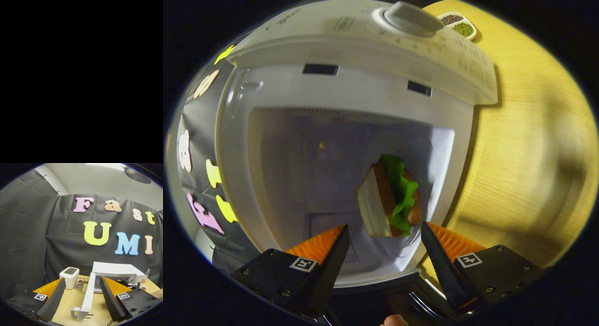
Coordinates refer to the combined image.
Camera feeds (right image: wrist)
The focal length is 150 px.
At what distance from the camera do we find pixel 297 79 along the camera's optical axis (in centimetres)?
6.5

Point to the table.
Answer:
(526, 149)

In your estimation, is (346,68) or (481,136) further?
(481,136)

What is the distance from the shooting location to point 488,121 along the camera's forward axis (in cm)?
13.3

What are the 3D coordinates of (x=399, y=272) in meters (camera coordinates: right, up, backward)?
(0.033, -0.221, -0.185)

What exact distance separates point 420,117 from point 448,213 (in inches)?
6.59

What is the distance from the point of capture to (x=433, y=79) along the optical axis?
0.09 m

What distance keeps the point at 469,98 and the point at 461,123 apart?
32mm

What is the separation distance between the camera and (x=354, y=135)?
308 mm

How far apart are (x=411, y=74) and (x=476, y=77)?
0.186ft

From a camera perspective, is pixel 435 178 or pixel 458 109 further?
pixel 435 178

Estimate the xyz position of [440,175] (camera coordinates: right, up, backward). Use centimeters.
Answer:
(6.7, -1.6, -15.2)

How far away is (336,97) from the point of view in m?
0.08

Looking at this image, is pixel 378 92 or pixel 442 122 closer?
pixel 378 92

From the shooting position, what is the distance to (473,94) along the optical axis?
10.1 centimetres

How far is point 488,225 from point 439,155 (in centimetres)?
12.2

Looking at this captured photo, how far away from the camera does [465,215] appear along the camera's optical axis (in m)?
0.16

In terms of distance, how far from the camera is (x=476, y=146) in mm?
154

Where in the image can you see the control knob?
(412, 18)
